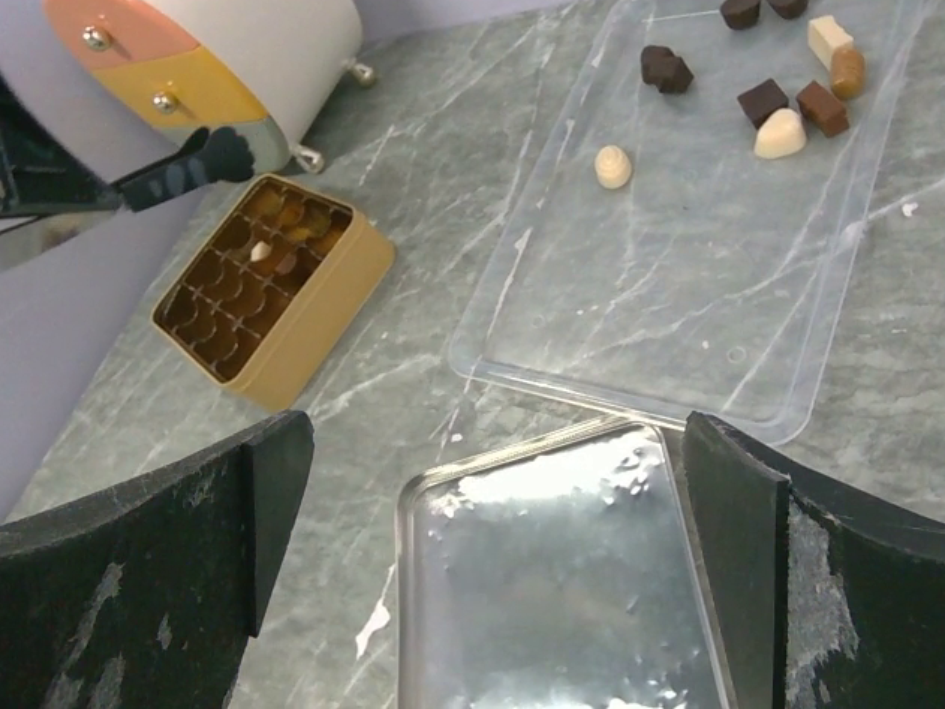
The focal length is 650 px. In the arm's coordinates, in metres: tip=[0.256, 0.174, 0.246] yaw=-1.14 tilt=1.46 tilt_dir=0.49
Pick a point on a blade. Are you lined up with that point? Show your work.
Blade: at (195, 159)
Spot straight below the gripper: (728, 611)
Offset right in the image ≈ -0.308 m
Offset up in the image ≈ 0.320 m
Image right, in the arm's axes = (cos(yaw), sin(yaw)) = (cos(-1.14), sin(-1.14)) = (0.418, -0.909)
Image up, in the arm's axes = (-sin(yaw), cos(yaw)) = (0.909, 0.418)
Move = offset right × image right + offset up × image up = -0.308 × (0.418, -0.909) + 0.320 × (0.909, 0.418) = (0.162, 0.414) m
Goal = tip + move = (0.256, 0.174) + (0.162, 0.414) = (0.418, 0.588) m
Distance to move = √(0.162² + 0.414²) = 0.445 m
Lined up (within 0.02 m)? 0.445 ≥ 0.02, so no
